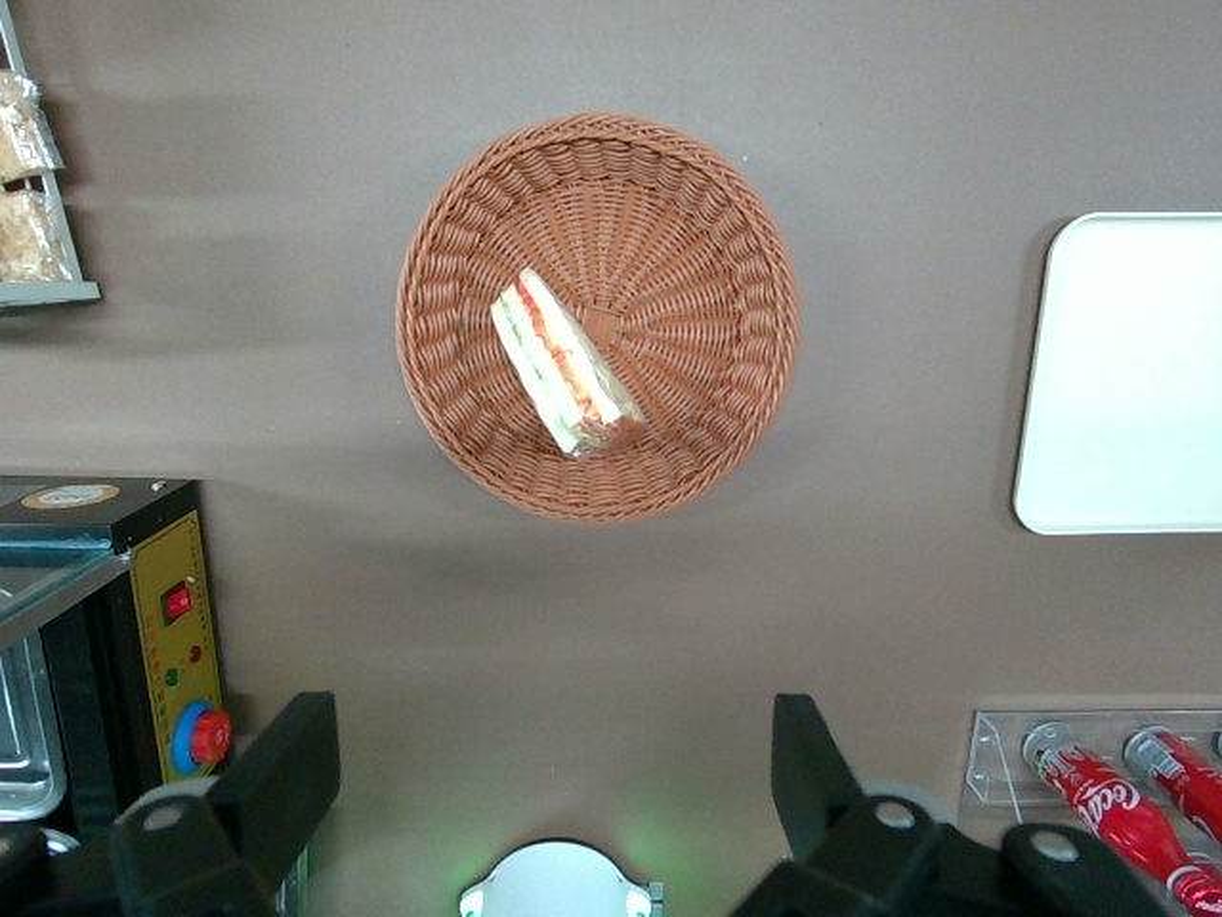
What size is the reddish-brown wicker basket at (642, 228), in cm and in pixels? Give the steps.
True size ~ 29.2 cm
Edges: (597, 115), (597, 520)
Size in the image = 520 - 115 = 405 px
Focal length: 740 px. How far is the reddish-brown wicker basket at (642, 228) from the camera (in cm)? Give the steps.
Depth = focal length * true size / size in the image = 740 * 29.2 / 405 = 53.4 cm
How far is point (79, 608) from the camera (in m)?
0.50
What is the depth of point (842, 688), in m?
0.69
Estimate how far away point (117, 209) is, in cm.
56.3
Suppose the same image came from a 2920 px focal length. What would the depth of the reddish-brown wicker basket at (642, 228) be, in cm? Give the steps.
Depth = focal length * true size / size in the image = 2920 * 29.2 / 405 = 210.5 cm
